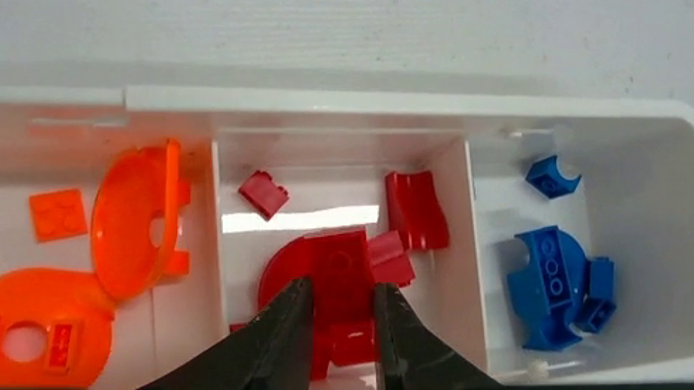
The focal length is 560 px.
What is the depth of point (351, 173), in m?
0.22
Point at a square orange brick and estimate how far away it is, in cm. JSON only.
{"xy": [60, 217], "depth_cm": 18.9}
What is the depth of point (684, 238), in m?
0.21
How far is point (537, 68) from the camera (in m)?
0.26
